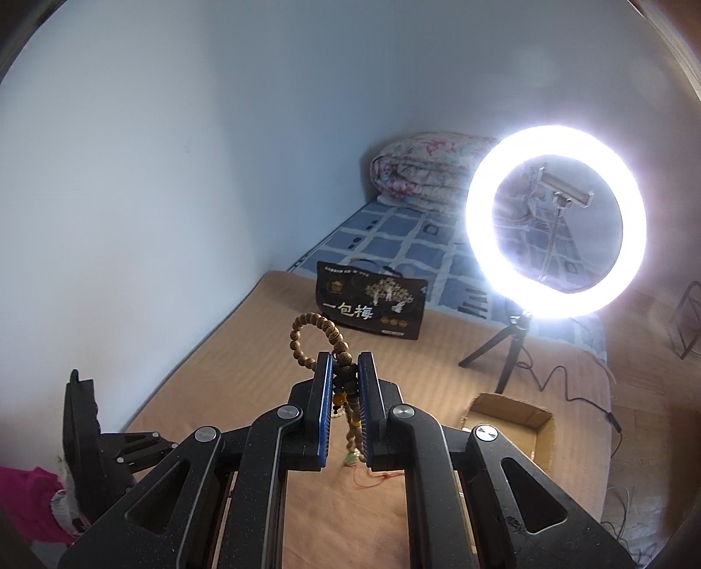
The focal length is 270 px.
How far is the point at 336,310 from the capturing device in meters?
0.60

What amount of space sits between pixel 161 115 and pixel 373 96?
993 mm

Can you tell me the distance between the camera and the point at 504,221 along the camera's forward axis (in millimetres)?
963

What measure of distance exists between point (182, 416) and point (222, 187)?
0.53 metres

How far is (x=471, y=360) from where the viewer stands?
1.606ft

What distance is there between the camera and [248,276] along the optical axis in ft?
2.38

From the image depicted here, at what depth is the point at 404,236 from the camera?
95.1cm

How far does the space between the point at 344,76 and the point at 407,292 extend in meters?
0.88

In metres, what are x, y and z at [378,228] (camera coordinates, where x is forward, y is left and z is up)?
(1.024, -0.130, 0.242)

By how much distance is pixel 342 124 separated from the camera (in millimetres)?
890

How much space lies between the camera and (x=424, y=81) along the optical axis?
1095mm

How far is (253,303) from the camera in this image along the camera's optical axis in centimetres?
70.6

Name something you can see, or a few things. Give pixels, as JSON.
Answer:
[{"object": "long wooden bead strand", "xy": [344, 372]}]

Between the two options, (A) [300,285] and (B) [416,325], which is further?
(A) [300,285]

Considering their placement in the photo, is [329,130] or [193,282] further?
[329,130]

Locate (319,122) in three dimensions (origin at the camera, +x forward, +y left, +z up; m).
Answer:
(0.780, 0.085, 0.565)

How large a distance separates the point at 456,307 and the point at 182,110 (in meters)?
0.80

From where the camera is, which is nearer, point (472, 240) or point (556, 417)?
point (472, 240)
